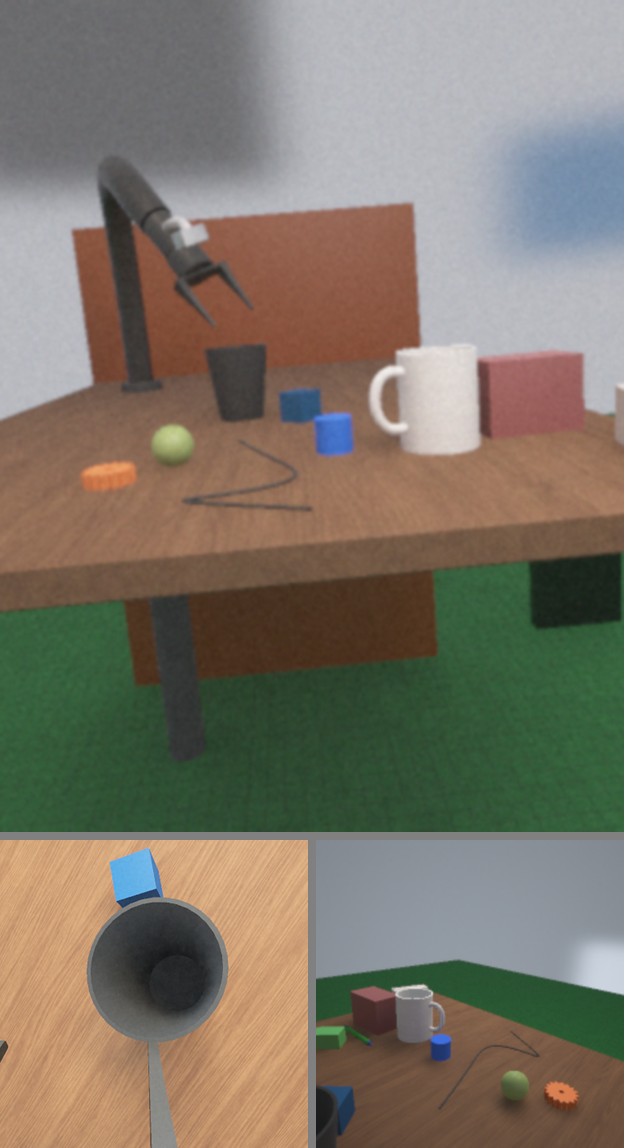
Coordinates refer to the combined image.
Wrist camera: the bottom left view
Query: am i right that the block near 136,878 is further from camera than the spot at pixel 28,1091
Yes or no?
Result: no
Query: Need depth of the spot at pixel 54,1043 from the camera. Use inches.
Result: approximately 11.2 inches
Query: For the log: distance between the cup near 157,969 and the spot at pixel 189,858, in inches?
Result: approximately 4.8 inches
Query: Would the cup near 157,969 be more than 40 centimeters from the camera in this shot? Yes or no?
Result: no
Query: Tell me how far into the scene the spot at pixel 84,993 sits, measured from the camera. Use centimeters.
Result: approximately 27.6 centimeters
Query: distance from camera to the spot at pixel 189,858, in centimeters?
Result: approximately 25.3 centimeters
